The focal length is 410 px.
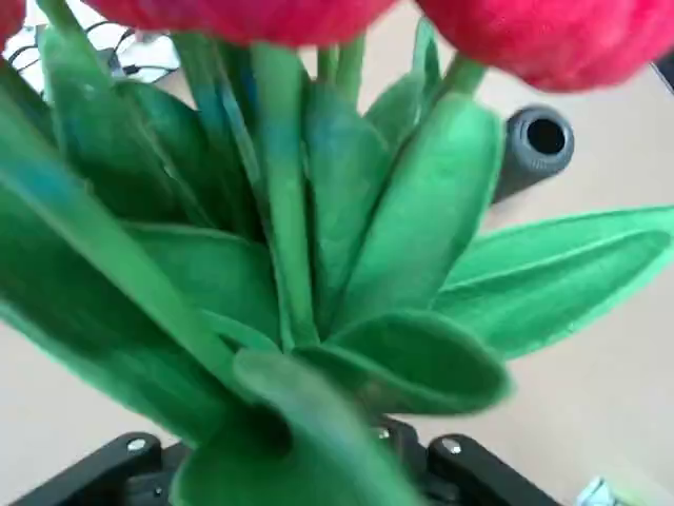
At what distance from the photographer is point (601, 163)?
0.737 m

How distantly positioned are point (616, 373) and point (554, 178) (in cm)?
35.0

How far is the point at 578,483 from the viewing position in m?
0.648

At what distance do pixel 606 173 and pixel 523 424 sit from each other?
1.541 feet

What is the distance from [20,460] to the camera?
1.707 ft

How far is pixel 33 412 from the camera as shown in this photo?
1.738ft

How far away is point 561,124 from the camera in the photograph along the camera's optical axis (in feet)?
1.664

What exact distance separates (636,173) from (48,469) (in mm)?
1043

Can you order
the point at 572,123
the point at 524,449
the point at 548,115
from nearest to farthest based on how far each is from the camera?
the point at 548,115, the point at 524,449, the point at 572,123

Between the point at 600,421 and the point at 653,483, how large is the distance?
0.433 ft

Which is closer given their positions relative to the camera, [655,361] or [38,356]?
[38,356]

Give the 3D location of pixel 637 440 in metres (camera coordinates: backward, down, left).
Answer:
(-0.674, 0.305, -0.496)

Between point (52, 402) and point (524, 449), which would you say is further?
point (524, 449)

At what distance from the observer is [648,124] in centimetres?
76.5

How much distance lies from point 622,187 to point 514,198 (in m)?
0.222

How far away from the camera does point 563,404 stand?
66.2cm

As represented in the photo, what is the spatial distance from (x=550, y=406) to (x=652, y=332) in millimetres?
238

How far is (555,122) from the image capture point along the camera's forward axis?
1.668 feet

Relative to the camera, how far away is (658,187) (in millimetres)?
749

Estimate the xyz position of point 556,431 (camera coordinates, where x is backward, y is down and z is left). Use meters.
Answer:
(-0.654, 0.282, -0.350)

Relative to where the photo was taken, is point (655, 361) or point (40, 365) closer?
point (40, 365)

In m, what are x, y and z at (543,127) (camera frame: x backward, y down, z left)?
(-0.517, -0.167, -0.260)

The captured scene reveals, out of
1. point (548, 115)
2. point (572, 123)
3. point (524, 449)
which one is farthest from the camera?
point (572, 123)
